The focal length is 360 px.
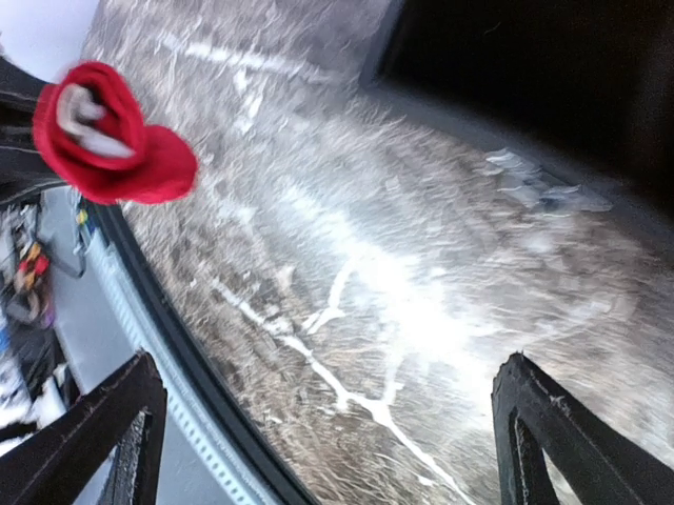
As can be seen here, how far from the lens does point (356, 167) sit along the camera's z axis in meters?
0.193

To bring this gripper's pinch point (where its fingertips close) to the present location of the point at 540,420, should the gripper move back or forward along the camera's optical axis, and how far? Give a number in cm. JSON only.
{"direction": "back", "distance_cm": 2.2}

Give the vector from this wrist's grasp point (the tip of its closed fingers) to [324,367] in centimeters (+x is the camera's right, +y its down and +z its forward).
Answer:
(-0.2, 4.3, 14.2)

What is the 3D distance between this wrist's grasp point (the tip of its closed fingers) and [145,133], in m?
0.083

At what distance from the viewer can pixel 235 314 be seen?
266 millimetres

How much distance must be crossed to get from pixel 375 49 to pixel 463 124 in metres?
0.036

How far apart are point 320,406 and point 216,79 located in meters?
0.255

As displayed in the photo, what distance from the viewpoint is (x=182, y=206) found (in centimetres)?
29.1

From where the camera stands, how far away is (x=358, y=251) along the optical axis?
7.83 inches

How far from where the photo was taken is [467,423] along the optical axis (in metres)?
0.171

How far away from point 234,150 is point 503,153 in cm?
20.0

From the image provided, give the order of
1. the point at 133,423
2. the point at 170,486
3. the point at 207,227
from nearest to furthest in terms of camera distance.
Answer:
the point at 133,423
the point at 207,227
the point at 170,486

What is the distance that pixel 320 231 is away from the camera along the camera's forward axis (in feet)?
0.694

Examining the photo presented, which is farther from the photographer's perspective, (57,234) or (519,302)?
(57,234)

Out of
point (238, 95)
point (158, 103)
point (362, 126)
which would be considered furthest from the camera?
point (158, 103)

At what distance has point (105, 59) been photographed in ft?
1.260

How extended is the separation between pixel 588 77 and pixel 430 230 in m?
0.108

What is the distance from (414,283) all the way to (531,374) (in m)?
0.117

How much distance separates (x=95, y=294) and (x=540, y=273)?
52.5cm

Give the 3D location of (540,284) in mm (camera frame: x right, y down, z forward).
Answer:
(98, 14, 145)

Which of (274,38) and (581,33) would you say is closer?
(581,33)

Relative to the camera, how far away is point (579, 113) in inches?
4.82

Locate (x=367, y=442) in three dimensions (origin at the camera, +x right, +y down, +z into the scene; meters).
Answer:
(0.026, 0.122, 0.210)

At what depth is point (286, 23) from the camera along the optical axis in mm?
208

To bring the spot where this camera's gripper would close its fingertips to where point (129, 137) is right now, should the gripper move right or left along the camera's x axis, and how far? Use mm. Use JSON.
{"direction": "left", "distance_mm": 55}

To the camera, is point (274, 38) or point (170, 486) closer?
point (274, 38)

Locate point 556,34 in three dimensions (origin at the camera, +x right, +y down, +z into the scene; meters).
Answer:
(0.105, -0.101, 0.121)
